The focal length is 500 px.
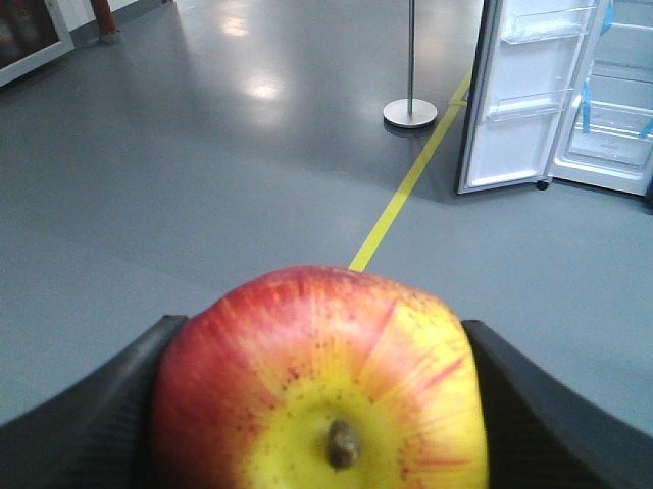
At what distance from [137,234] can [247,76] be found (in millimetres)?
1467

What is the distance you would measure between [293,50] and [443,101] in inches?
46.77

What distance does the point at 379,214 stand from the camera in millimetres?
2004

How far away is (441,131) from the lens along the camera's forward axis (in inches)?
96.86

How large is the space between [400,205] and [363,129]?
636mm

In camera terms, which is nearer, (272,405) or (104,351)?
(272,405)

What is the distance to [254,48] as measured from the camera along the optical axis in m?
3.413

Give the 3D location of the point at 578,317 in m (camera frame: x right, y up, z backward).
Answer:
(0.787, -0.278, -1.574)

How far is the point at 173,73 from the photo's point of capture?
3.157 m

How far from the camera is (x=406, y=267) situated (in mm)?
1776

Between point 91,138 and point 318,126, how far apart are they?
1.162 meters

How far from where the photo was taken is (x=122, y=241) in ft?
6.471

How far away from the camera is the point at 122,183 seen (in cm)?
227.5

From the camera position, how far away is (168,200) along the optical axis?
216.5cm

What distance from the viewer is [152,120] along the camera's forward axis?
2.706 m

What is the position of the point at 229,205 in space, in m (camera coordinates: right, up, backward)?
(-0.401, 0.096, -2.110)

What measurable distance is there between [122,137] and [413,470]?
9.048ft

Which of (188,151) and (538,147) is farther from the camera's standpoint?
(188,151)

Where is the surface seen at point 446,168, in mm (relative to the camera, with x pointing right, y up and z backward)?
(536, 263, -2219)

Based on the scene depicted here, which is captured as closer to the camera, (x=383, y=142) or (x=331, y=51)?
(x=383, y=142)

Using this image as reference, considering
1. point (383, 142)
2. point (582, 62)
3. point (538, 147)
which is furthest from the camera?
point (383, 142)

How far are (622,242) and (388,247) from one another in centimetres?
83.2

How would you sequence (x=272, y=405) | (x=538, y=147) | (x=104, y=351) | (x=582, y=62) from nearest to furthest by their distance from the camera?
(x=272, y=405)
(x=104, y=351)
(x=582, y=62)
(x=538, y=147)
